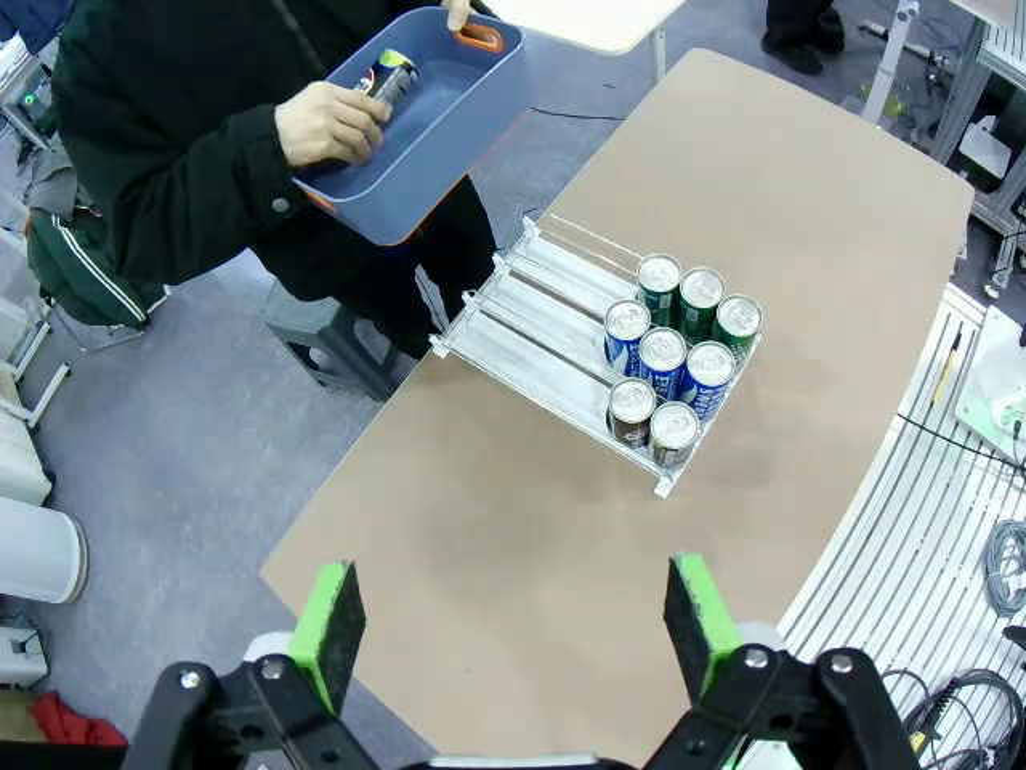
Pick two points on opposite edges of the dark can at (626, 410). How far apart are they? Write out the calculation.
Physical span ≈ 4.5 cm
Endpoints: (610, 407), (651, 416)
Span in pixels = √((651 - 610)² + (416 - 407)²) = 42 px
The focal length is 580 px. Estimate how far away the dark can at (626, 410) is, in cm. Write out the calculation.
Depth = focal length · physical span / span in pixels = 580 · 4.5 / 42 = 62.1 cm
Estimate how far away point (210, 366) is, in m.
2.002
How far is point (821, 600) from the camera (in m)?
0.716
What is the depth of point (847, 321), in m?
0.713
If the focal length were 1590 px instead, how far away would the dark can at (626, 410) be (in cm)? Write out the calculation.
Depth = focal length · physical span / span in pixels = 1590 · 4.5 / 42 = 170.4 cm
